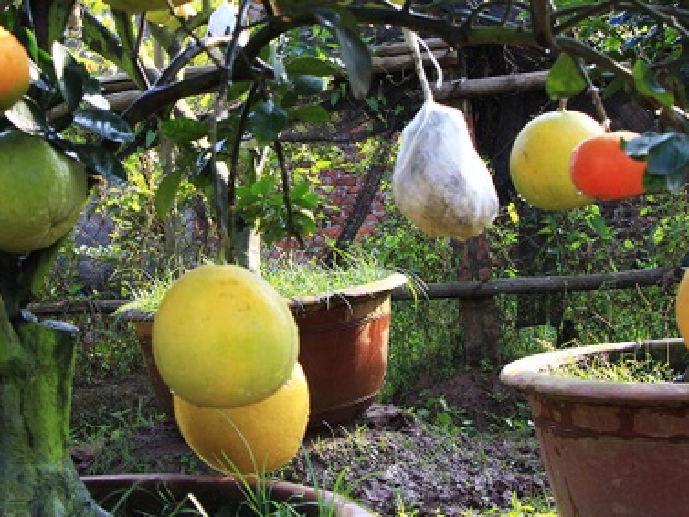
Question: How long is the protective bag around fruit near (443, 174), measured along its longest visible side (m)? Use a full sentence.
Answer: End to end, the protective bag around fruit near (443, 174) spans about 0.2 m.

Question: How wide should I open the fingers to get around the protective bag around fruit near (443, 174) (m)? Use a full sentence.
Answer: The estimated width of the protective bag around fruit near (443, 174) is 0.1 m.

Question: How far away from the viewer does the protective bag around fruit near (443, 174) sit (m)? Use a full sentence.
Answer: In camera coordinates, the protective bag around fruit near (443, 174) has a depth of 1.6 m.

